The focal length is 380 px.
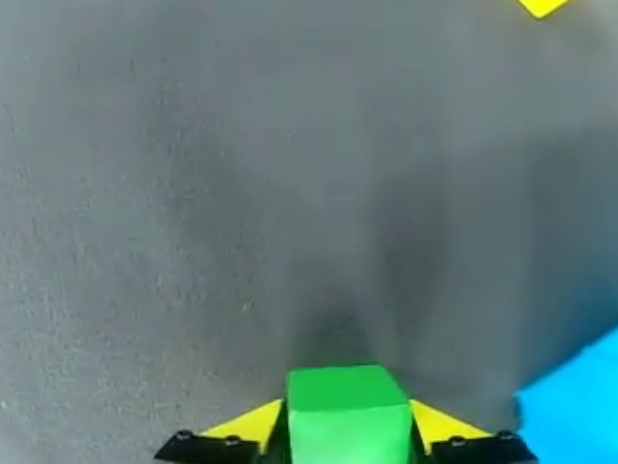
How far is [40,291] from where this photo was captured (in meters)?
0.10

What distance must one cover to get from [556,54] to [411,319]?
0.12m

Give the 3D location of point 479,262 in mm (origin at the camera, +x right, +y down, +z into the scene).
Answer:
(54, 9, 113)

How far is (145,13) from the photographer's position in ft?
0.33

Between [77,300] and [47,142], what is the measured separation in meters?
0.05

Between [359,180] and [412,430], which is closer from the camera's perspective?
[412,430]

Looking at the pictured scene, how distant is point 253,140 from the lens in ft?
0.35

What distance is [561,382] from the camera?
0.10 m

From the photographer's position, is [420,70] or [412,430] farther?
[420,70]

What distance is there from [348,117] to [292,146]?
0.060 feet

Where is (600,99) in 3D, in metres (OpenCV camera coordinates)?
(0.119, -0.061, 0.118)

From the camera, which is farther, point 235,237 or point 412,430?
point 235,237

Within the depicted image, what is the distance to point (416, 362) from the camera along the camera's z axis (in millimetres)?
111

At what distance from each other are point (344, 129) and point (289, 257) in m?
0.04

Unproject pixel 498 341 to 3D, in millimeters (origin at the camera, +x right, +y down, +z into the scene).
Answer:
(64, 37, 114)

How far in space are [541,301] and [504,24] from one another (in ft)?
0.35

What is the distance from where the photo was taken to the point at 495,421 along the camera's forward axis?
0.11 metres

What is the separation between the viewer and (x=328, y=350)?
108mm

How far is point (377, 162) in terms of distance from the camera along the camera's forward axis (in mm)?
109

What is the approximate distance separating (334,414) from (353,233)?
0.05m

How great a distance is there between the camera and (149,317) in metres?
0.10
